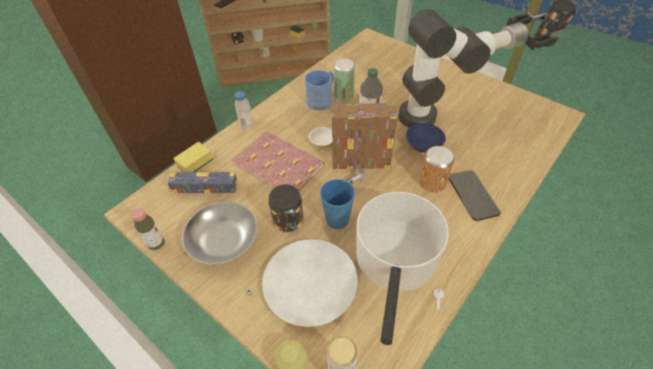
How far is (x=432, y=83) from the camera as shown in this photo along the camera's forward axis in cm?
116.9

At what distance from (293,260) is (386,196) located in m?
0.27

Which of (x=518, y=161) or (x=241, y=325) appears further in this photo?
(x=518, y=161)

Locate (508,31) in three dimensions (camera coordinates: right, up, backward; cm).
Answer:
(51.1, 42.9, -117.7)

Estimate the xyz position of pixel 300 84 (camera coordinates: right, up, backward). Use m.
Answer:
(-0.089, 0.345, -1.451)

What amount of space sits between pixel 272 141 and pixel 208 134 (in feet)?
5.00

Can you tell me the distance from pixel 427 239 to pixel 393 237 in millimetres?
83

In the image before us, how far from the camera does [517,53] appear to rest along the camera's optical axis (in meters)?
2.17

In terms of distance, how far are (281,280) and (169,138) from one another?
1724 mm

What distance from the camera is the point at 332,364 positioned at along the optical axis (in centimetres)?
73.2

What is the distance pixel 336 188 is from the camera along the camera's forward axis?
1.04 metres

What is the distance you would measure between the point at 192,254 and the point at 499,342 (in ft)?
4.71

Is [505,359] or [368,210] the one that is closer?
[368,210]

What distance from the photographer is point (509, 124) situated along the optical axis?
4.256ft

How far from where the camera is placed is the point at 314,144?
123.6 centimetres

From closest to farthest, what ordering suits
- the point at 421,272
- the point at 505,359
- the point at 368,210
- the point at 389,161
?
1. the point at 421,272
2. the point at 368,210
3. the point at 389,161
4. the point at 505,359

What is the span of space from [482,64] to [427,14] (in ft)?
0.69

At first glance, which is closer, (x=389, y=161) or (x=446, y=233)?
(x=446, y=233)

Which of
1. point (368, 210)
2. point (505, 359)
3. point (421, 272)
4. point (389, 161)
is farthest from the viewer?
point (505, 359)

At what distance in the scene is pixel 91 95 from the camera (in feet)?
6.70

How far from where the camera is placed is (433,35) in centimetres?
104.8

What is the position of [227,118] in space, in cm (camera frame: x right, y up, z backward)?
(-65.7, 43.7, -278.6)

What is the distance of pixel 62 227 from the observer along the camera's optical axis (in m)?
2.25
